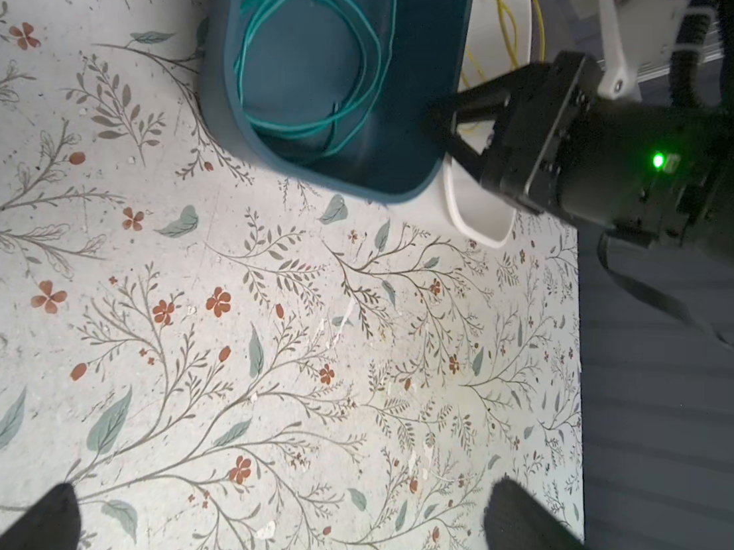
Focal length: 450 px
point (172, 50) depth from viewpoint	237 mm
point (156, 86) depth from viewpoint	229 mm
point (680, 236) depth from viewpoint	220 mm
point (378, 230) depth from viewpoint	382 mm
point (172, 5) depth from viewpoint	237 mm
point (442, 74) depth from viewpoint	310 mm
